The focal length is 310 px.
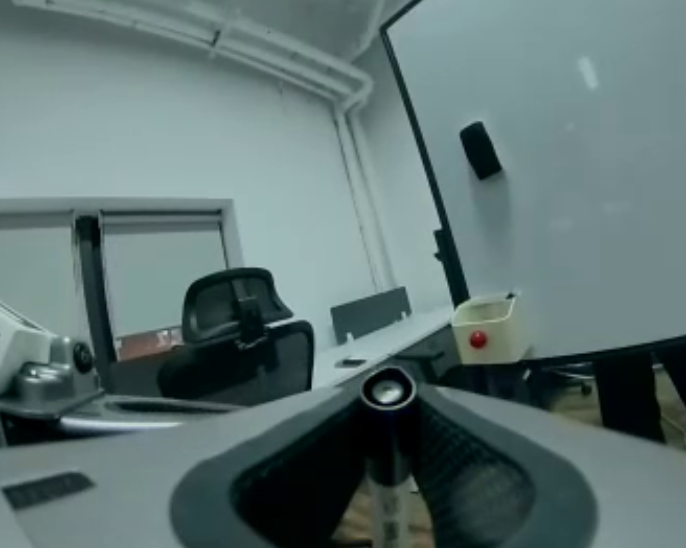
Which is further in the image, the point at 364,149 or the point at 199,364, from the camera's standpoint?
the point at 364,149

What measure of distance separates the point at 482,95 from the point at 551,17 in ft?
0.68

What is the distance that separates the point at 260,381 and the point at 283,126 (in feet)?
6.40

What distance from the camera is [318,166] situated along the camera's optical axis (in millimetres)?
2433

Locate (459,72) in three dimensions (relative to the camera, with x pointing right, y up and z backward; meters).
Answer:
(0.240, 0.427, -0.557)

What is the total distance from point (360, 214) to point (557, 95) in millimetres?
2199

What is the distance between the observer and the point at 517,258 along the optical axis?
544 millimetres

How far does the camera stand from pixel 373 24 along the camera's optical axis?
2.16m

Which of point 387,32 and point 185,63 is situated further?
point 185,63

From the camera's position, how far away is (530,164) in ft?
1.61

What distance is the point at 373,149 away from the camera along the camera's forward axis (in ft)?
8.83

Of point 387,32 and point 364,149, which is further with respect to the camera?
point 364,149

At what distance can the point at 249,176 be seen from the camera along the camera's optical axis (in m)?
2.01

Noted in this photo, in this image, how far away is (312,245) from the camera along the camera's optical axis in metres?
2.23

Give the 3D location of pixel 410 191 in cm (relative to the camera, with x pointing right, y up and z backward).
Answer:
(55.3, 67.6, -248.5)

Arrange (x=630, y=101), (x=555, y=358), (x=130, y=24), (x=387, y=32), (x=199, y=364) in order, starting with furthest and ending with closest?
(x=130, y=24) > (x=199, y=364) > (x=387, y=32) > (x=555, y=358) > (x=630, y=101)

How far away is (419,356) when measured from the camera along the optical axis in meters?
1.40

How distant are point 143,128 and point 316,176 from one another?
125.8 cm

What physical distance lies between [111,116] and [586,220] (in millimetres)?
2153

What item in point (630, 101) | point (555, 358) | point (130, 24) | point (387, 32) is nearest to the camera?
point (630, 101)

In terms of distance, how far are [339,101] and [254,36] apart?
1.04 metres

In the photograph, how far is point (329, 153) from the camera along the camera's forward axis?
2540 mm

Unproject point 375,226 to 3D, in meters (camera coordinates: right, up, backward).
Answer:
(0.274, 0.400, -2.661)
